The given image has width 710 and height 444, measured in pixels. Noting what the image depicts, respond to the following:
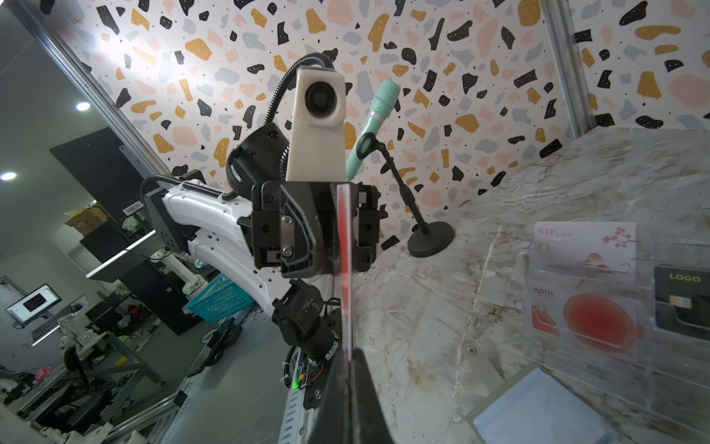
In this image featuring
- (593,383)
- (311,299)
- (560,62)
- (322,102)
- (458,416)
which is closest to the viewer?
(322,102)

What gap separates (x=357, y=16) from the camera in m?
0.59

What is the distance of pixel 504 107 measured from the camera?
64.8 cm

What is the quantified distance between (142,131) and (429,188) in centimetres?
80.0

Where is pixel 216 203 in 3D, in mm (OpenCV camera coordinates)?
(-191, -23, 358)

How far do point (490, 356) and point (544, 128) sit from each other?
2.017ft

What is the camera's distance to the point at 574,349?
28.5 cm

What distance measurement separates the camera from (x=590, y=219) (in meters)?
0.41

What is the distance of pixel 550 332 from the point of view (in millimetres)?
289

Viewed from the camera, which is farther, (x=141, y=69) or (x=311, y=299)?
(x=141, y=69)

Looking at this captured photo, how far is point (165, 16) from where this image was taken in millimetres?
592

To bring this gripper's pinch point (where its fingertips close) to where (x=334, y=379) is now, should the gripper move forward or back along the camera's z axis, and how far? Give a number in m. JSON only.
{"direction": "back", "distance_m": 0.018}

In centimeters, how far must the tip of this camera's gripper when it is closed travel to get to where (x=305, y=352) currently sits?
42.1

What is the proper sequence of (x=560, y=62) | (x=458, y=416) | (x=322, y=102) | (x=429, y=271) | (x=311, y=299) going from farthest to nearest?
(x=560, y=62), (x=429, y=271), (x=311, y=299), (x=458, y=416), (x=322, y=102)

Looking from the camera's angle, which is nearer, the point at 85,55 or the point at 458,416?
the point at 458,416

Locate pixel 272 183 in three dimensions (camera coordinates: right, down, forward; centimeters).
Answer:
(-5.7, -2.5, 18.3)

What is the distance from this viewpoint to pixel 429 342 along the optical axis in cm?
39.5

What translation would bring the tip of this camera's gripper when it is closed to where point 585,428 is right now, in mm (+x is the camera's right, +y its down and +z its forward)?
(213, 125, 130)

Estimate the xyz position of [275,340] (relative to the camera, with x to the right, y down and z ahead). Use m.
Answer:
(-0.192, 0.289, 0.644)

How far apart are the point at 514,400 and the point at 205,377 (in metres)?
0.75

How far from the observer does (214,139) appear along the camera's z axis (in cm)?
68.1

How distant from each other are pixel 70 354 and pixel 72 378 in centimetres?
25.5

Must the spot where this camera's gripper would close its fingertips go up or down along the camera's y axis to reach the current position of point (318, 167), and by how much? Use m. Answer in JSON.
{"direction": "up", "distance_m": 0.088}

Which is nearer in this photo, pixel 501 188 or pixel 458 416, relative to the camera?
pixel 458 416

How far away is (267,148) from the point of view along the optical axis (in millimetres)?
255

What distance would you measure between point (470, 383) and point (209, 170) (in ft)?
2.46

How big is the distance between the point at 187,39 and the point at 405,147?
601 mm
